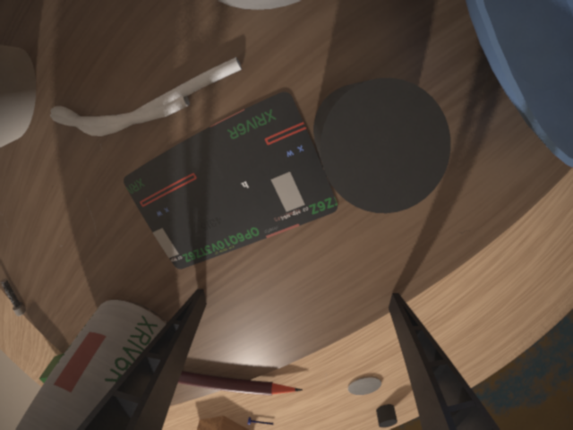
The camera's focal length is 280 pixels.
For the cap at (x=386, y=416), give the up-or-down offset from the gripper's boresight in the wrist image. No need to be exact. I'd say 13 centimeters down.
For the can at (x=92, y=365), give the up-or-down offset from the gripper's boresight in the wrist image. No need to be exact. I'd say 1 centimeter down.
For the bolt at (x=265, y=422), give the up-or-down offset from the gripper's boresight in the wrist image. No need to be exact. I'd say 15 centimeters down.
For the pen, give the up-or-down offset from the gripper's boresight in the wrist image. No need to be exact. I'd say 8 centimeters down.
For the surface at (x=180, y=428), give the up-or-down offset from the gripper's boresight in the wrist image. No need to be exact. I'd say 21 centimeters down.
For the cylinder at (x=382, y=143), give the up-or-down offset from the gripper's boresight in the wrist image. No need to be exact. I'd say 9 centimeters up.
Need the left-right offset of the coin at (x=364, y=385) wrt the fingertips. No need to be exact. Just about 5 centimeters right.
